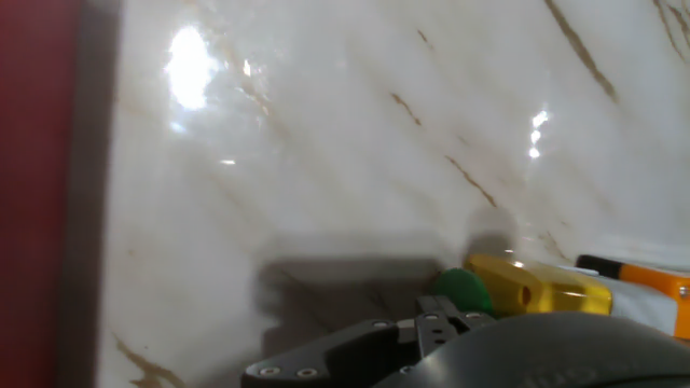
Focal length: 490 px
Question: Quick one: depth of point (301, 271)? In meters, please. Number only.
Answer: 0.243

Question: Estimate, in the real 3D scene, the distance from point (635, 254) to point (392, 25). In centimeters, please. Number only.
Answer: 19.0

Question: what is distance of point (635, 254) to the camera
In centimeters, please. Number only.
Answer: 28.2

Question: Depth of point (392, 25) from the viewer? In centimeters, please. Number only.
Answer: 24.6

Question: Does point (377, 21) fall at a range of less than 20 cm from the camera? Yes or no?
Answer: no

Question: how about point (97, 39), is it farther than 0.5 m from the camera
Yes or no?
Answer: no

